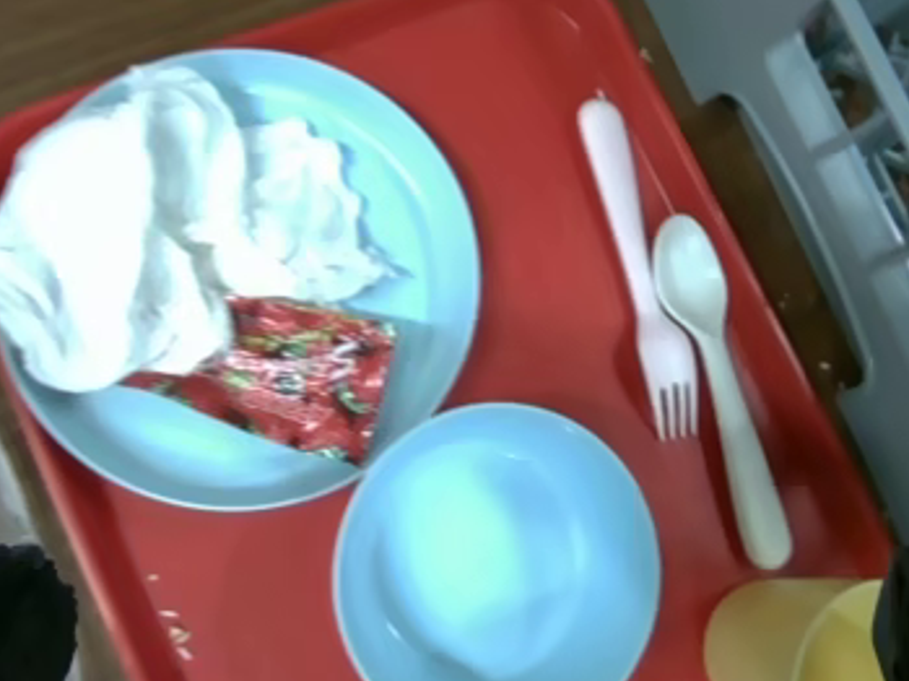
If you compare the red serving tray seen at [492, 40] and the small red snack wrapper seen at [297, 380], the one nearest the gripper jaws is the small red snack wrapper.
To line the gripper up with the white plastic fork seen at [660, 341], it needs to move 8.1cm to the right.
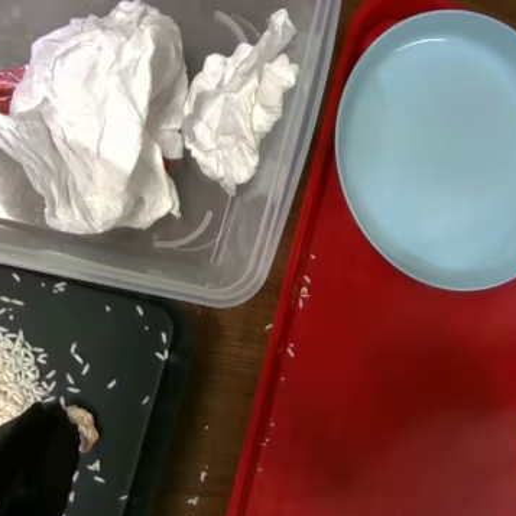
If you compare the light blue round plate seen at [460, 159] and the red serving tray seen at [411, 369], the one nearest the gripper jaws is the red serving tray.
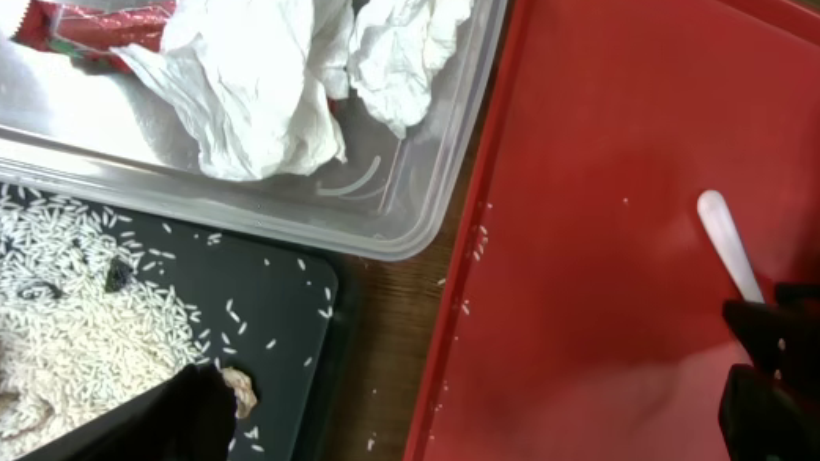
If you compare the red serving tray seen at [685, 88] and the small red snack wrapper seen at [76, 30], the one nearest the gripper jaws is the small red snack wrapper.
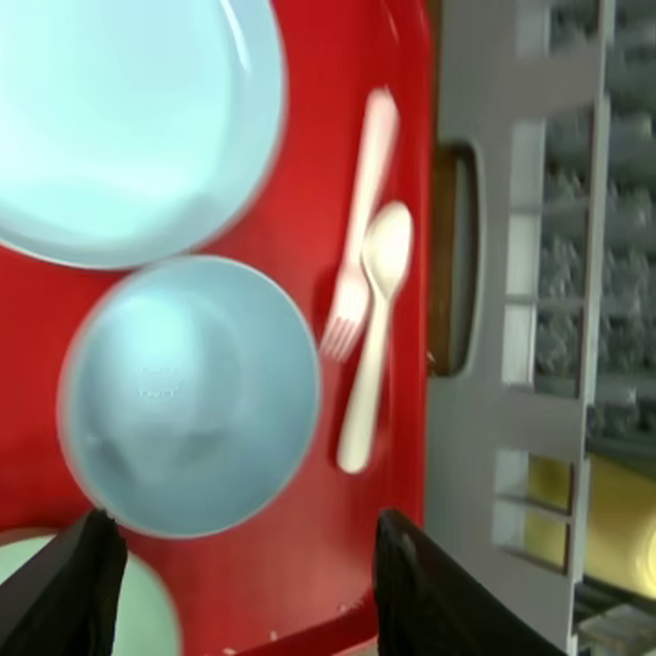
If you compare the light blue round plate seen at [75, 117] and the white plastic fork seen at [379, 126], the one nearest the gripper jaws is the light blue round plate.
